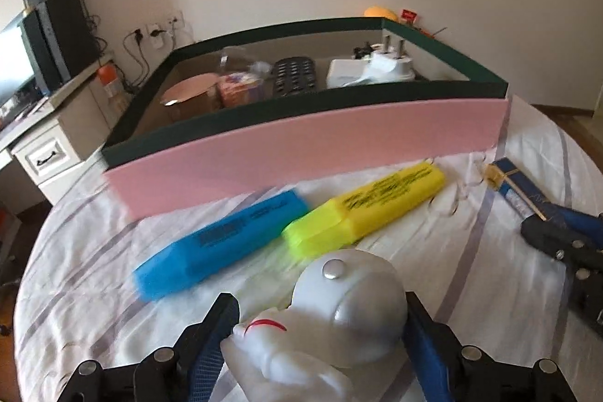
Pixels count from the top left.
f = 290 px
If you cropped rows off the top of the photo one at a time, which of the black remote or the white toy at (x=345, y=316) would disappear first?
=> the black remote
Under the convention that brightness falls off with distance from the lens in a depth image, which object shows up more dimly, the white toy or the black remote?
=> the black remote
Would the black remote need a longer hook than the white toy to pull it in to the camera?
=> yes
With y measured downward from the top of the image, whose center has the higher y number, the black remote or the white toy?
=> the white toy
